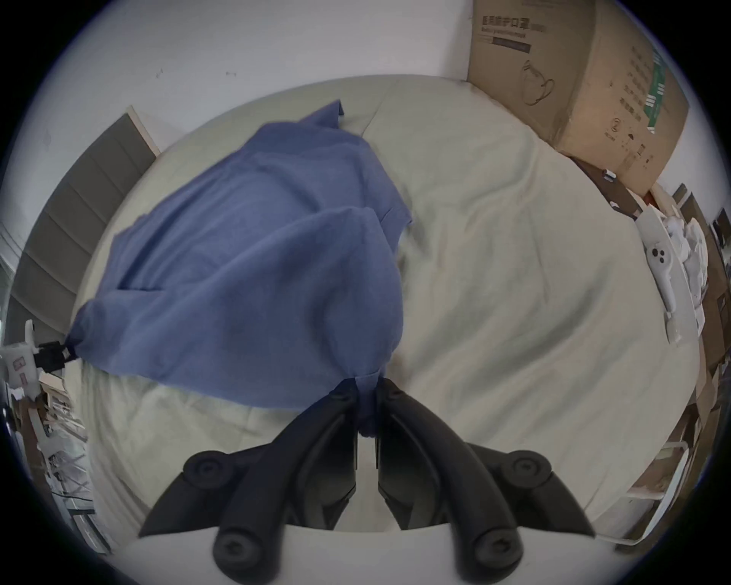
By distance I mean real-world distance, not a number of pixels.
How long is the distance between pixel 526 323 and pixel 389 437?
14.5 centimetres

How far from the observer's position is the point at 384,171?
0.218m

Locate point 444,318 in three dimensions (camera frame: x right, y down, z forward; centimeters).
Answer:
(5.9, 1.9, 15.4)

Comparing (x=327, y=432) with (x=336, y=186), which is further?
(x=336, y=186)

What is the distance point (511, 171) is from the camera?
0.725ft

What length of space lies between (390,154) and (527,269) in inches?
8.34

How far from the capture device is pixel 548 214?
0.187 m

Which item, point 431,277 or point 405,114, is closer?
point 431,277

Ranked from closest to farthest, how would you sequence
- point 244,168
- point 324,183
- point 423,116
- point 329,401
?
point 329,401 → point 324,183 → point 244,168 → point 423,116

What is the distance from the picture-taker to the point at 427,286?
6.50 inches

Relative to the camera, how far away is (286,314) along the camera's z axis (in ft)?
0.536

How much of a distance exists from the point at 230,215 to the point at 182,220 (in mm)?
103

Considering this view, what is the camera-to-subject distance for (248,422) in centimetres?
13.3

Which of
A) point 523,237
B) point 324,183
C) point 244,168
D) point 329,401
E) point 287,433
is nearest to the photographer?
point 287,433

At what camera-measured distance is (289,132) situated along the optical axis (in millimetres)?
249

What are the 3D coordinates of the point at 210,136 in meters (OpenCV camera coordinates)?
(-0.471, -0.477, 0.430)

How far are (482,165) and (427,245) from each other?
0.559 ft

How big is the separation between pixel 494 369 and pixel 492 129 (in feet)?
1.363

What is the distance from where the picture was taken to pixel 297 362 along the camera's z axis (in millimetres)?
148

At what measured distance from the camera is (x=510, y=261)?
16.7cm

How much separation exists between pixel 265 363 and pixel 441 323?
136 mm

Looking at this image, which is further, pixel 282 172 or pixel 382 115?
pixel 382 115

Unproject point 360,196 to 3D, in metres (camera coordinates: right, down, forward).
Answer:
(-0.005, -0.097, 0.204)
